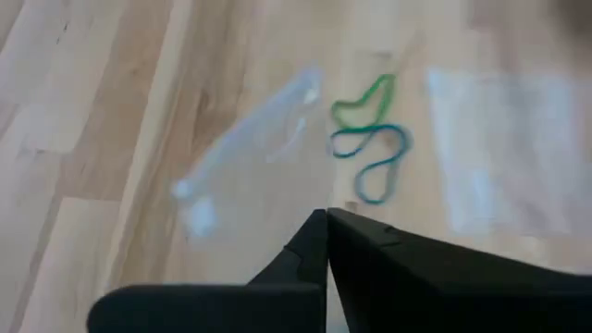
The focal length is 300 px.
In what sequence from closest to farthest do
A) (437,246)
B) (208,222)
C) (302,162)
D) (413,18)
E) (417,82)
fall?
(437,246), (208,222), (302,162), (417,82), (413,18)

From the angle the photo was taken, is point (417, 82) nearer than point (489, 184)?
No

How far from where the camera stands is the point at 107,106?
256 mm

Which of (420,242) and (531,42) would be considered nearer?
(420,242)

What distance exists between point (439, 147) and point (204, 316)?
0.283 meters

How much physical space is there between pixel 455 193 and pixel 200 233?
22.0 cm

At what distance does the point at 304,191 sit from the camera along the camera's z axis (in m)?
0.252

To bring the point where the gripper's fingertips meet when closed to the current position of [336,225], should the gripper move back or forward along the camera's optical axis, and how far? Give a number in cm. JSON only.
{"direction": "back", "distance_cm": 1.8}

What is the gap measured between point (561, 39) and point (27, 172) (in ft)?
1.776

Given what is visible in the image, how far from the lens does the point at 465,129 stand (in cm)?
28.6

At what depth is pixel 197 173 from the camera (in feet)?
0.811

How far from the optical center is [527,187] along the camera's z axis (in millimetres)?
274

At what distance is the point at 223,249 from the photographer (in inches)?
9.11

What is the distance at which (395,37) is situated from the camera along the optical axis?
1.022 ft

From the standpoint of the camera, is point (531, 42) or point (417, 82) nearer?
point (417, 82)

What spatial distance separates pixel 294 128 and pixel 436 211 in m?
0.143

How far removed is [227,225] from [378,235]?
181mm

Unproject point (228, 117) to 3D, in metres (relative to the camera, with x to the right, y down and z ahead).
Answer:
(-0.061, -0.044, 0.265)

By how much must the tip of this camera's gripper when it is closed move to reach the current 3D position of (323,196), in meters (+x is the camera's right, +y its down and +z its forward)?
(0.011, 0.005, 0.143)

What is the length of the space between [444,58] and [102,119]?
332 millimetres

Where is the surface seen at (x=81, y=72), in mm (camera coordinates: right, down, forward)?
(-191, -85, 263)

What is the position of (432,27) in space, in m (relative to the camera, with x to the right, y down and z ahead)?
(0.146, -0.152, 0.321)

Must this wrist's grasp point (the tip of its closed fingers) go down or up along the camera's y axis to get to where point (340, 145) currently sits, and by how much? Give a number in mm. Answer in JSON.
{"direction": "up", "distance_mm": 39}

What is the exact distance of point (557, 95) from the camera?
310mm

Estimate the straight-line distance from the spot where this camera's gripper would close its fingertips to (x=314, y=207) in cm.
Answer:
14.0

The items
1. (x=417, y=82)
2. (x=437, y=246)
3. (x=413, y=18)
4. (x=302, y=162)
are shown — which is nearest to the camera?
(x=437, y=246)

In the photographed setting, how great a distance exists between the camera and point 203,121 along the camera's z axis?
0.261 m
